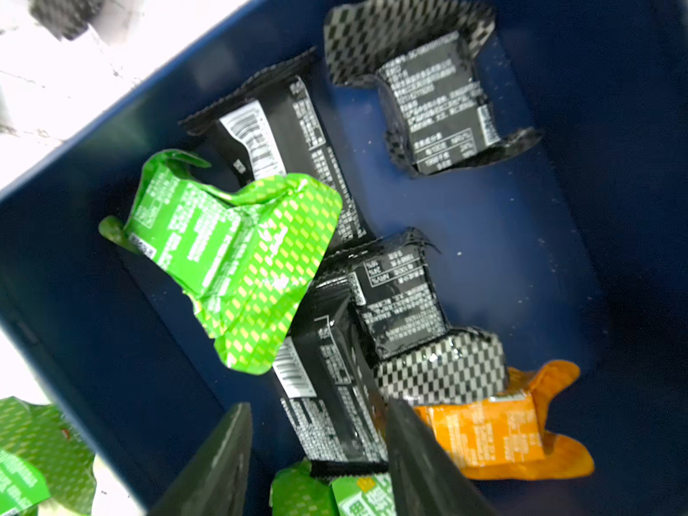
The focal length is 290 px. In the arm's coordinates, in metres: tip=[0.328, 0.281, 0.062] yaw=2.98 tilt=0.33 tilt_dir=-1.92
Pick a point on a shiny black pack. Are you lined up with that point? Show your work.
Shiny black pack: pixel (337, 380)
Going straight down, the gripper lands at: (314, 383)
Offset right in the image ≈ 0.009 m
Offset up in the image ≈ 0.003 m
Image right, in the arm's axes = (cos(yaw), sin(yaw)) = (cos(2.98), sin(2.98)) = (-0.987, 0.161)
Image up, in the arm's axes = (-sin(yaw), cos(yaw)) = (-0.161, -0.987)
Move = offset right * image right + offset up * image up = 0.009 * (-0.987, 0.161) + 0.003 * (-0.161, -0.987) = (-0.009, -0.002) m
New position = tip + move = (0.328, 0.281) + (-0.009, -0.002) = (0.319, 0.279) m
Distance to move = sqrt((-0.009)^2 + (-0.002)^2) = 0.009 m
Lined up (within 0.02 m)? 0.009 < 0.02, so yes
